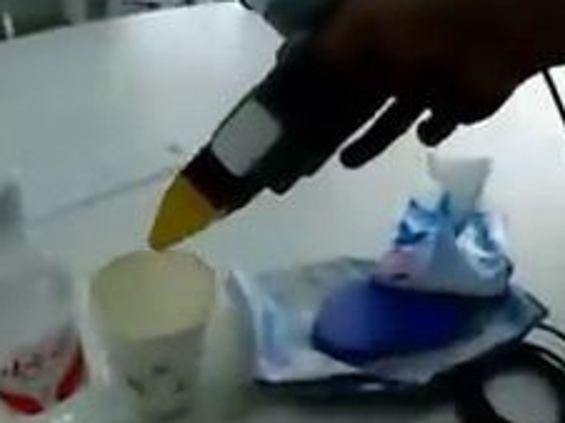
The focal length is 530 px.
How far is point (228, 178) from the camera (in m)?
0.224
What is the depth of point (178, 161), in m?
0.523
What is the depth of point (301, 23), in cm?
21.1
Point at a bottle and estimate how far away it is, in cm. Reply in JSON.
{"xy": [8, 289], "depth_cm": 18.1}
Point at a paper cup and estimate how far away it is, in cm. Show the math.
Pixel: (153, 296)
Opposite edges: (98, 332), (206, 332)
Span in pixels = 206 - 98 = 108 px
True span: about 5.4 cm
Distance from the camera = focal length * true span / span in pixels = 530 * 5.4 / 108 = 26.5 cm
